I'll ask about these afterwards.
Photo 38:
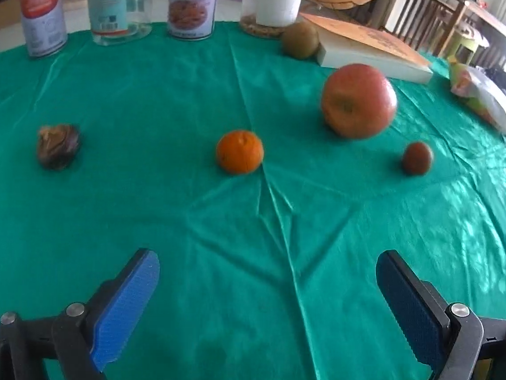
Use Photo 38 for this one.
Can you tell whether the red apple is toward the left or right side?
right

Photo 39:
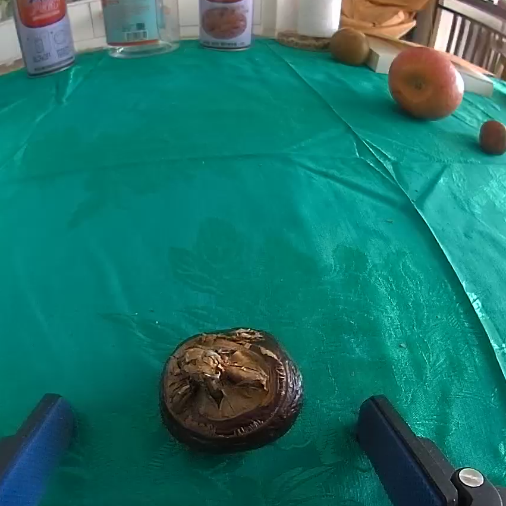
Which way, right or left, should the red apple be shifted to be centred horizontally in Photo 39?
left

